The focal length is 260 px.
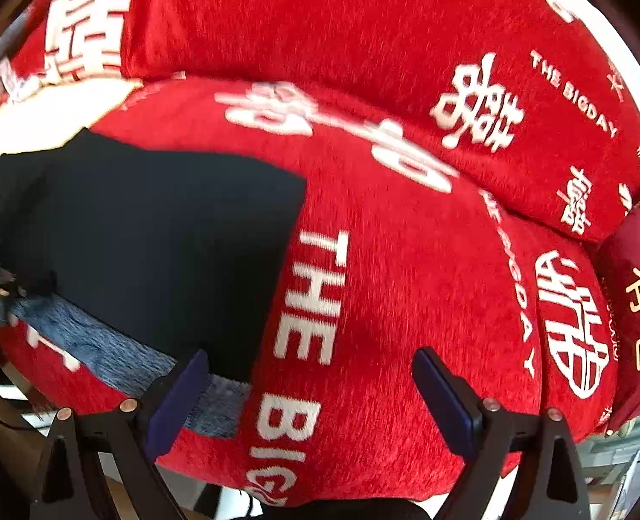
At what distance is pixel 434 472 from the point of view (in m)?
0.15

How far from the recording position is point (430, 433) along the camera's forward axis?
163 mm

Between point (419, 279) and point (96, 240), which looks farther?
point (419, 279)

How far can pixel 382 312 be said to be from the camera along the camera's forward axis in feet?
0.65

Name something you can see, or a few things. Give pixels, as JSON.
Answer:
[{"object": "pants", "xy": [167, 251]}, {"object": "red back cushion", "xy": [359, 50]}]

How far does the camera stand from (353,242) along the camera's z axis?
224mm

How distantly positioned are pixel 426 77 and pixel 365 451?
0.48m

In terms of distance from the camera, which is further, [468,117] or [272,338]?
[468,117]

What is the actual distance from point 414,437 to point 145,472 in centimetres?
19.0

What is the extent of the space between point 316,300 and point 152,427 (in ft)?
0.47

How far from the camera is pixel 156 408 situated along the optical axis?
0.06 meters

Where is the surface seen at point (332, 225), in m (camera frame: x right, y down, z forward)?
(0.011, -0.030, 0.226)

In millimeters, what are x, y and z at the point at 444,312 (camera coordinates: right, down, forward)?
(114, 46, 217)

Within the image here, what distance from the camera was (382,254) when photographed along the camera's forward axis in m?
0.23

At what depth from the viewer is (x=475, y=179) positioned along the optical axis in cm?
37.6

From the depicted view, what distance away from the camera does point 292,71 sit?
0.35 m

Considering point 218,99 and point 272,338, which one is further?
point 218,99

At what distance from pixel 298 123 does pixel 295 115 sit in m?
0.02
